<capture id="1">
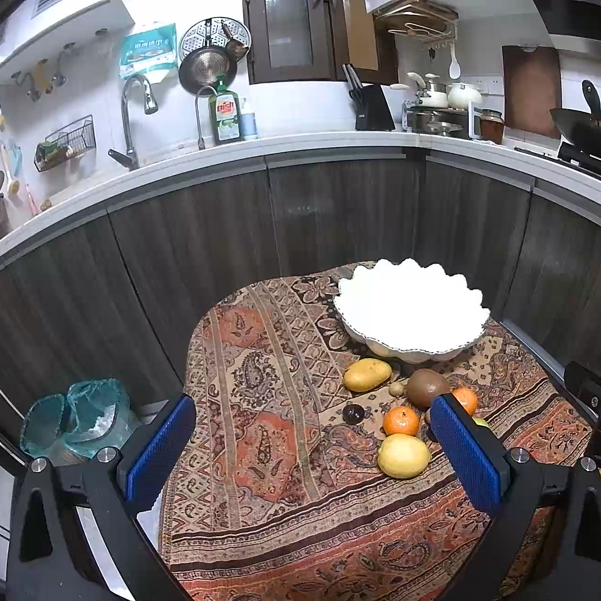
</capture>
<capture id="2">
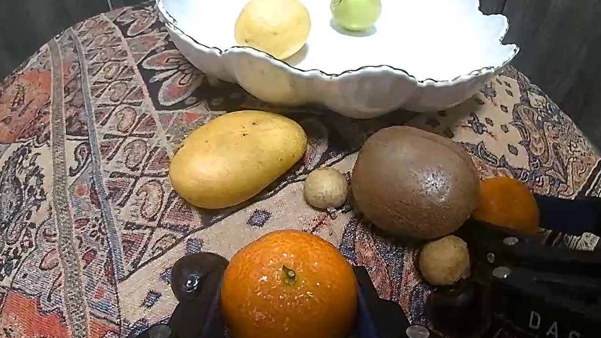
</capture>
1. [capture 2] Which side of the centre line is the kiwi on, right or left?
right
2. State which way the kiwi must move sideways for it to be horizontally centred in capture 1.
left
